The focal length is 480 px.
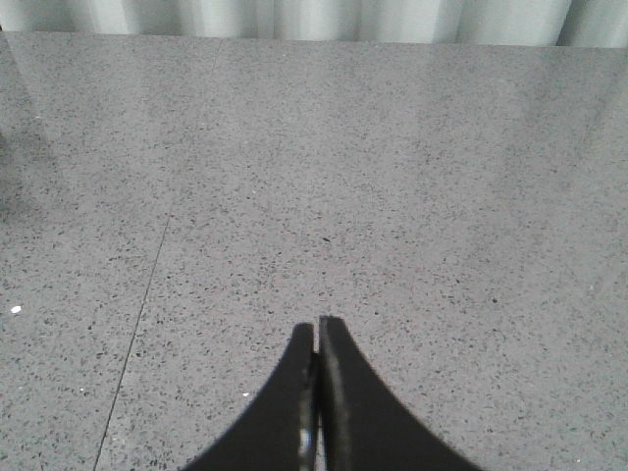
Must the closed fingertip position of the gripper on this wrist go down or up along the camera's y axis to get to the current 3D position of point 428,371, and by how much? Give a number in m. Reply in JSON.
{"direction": "down", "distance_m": 0.057}

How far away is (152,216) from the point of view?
381 mm

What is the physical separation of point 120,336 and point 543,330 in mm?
270

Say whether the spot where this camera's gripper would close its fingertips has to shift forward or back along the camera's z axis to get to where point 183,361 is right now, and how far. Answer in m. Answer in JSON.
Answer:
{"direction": "forward", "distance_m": 0.174}

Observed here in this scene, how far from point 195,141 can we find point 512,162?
29.7 cm

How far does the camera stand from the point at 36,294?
32.3 cm

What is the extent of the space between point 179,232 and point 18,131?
0.218 m

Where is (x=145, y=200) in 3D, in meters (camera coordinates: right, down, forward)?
(-0.134, -0.019, 0.394)

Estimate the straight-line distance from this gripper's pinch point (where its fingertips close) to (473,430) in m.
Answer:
0.192

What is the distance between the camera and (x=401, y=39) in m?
0.646

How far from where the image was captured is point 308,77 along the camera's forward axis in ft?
1.838

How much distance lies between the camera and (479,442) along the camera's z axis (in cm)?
26.3

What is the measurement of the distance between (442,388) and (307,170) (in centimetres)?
22.2

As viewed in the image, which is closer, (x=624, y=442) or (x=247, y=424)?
(x=247, y=424)

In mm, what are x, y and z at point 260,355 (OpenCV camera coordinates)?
(-31, 80, 295)

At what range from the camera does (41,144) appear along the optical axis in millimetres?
446

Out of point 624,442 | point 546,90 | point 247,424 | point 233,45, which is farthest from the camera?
point 233,45

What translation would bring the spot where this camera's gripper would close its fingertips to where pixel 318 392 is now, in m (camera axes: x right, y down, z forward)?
(-0.002, -0.001, -0.028)

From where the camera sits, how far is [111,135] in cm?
46.0

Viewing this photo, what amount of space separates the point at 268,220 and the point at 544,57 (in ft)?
1.504

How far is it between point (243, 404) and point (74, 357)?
0.351 feet

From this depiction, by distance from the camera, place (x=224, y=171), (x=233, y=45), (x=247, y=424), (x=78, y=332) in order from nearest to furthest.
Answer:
(x=247, y=424), (x=78, y=332), (x=224, y=171), (x=233, y=45)

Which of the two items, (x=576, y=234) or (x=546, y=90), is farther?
(x=546, y=90)

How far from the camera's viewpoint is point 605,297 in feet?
1.111

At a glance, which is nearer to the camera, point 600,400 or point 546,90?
point 600,400

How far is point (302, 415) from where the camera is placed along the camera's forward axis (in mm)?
75

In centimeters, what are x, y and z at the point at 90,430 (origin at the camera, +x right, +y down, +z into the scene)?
(-11.7, 11.0, 26.0)
